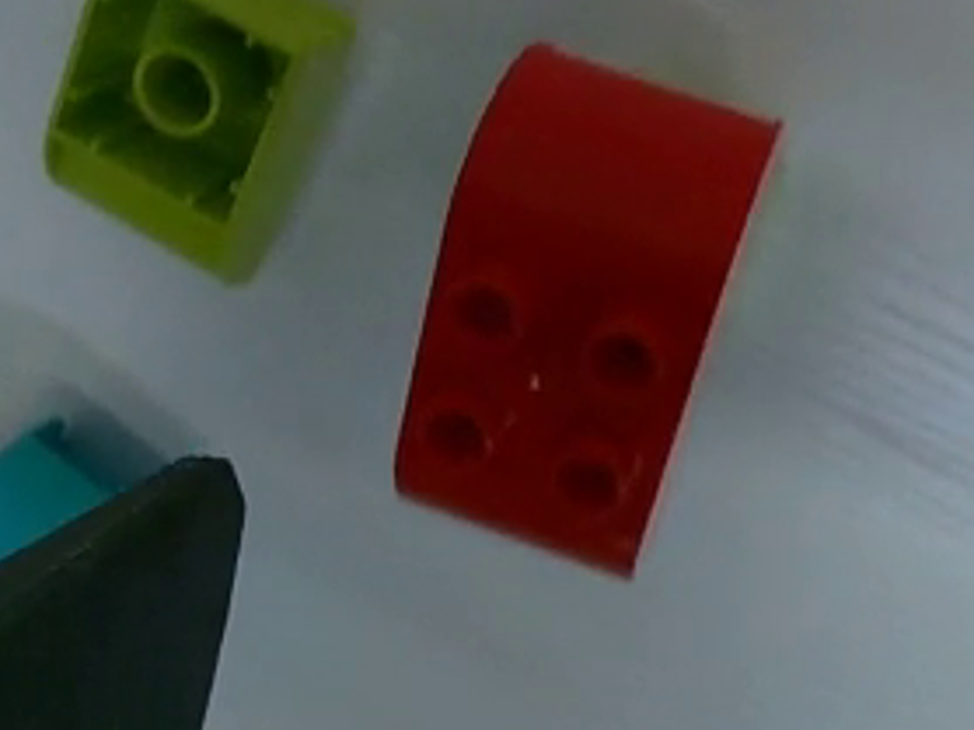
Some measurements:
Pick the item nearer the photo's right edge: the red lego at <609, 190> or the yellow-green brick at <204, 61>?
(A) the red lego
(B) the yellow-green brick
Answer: A
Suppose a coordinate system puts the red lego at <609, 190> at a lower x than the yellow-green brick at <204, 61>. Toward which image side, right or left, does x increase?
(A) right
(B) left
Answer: B
